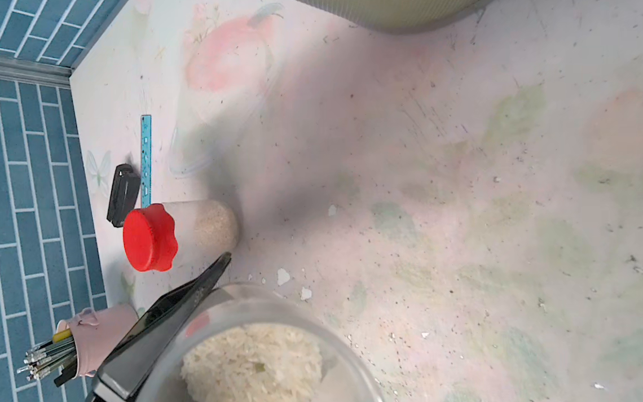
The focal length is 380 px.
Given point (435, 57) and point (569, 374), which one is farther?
point (435, 57)

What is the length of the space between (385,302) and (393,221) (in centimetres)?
7.3

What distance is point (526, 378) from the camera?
32.3cm

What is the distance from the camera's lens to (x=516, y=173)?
320 mm

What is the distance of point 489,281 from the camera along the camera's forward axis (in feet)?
1.094

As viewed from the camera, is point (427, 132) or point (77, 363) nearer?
point (427, 132)

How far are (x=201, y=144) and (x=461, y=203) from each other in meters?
0.334

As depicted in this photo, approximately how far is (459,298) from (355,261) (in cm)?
9.6

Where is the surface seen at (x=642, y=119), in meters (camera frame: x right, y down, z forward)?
(0.194, -0.047, 0.285)

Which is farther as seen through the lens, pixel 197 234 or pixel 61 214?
pixel 61 214

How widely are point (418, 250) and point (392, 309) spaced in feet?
0.192

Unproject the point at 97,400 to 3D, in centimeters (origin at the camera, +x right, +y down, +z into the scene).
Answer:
(-11.8, 9.8, 17.7)

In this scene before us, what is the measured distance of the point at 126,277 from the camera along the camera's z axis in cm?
65.3

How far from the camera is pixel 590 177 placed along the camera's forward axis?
0.982 ft

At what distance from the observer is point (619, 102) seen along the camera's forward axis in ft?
0.954

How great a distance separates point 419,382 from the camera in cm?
36.6

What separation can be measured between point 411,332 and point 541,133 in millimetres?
182

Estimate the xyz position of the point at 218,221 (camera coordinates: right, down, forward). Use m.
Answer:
(-0.126, 0.023, 0.446)

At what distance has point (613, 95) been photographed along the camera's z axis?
29.2 cm

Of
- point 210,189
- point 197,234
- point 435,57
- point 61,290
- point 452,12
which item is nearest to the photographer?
point 452,12

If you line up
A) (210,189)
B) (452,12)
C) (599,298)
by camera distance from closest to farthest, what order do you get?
1. (599,298)
2. (452,12)
3. (210,189)

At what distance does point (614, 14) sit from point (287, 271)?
0.327m

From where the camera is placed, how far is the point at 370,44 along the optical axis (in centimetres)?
37.5
